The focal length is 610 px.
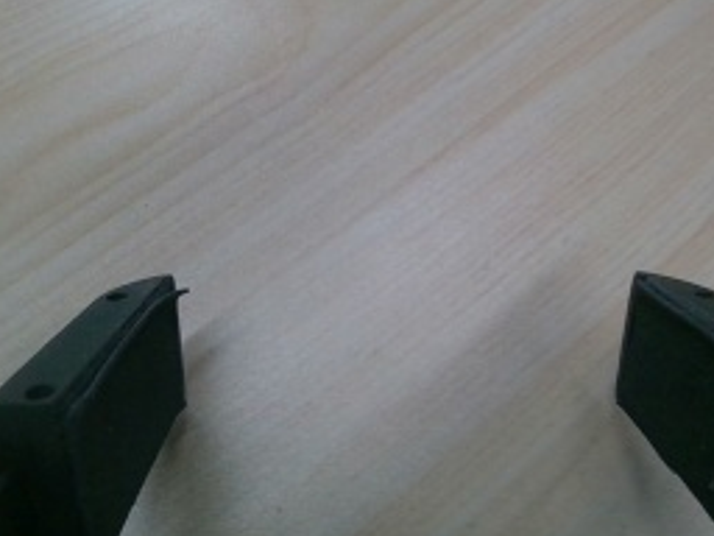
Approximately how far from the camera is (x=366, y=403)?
0.112 meters

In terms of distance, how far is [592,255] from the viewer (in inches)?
5.06

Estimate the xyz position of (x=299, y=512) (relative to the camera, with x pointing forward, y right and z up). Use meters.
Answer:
(0.104, -0.010, -0.042)

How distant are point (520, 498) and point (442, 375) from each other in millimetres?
25

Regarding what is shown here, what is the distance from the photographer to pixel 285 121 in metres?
0.138

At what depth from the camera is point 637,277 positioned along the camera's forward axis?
9.5 cm

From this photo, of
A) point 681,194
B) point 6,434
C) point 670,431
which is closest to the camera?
point 6,434

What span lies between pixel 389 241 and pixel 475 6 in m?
0.071

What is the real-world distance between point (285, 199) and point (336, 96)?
0.098ft

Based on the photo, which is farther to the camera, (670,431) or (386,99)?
(386,99)

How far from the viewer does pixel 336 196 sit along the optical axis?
5.14 inches

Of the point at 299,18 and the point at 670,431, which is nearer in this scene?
the point at 670,431

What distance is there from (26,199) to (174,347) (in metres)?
0.062

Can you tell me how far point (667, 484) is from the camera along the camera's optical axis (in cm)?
11.0

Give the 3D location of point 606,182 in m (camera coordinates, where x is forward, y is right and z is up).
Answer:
(0.136, 0.056, 0.019)

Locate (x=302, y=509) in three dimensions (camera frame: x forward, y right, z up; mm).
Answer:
(104, -9, -42)

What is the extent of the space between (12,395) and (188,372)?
5.3cm

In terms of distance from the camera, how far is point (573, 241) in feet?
0.425

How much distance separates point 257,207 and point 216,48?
45 millimetres

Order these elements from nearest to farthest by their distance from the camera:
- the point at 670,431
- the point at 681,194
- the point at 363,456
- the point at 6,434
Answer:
the point at 6,434, the point at 670,431, the point at 363,456, the point at 681,194

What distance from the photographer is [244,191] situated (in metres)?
0.130

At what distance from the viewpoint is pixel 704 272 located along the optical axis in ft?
0.421

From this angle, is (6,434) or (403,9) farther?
(403,9)
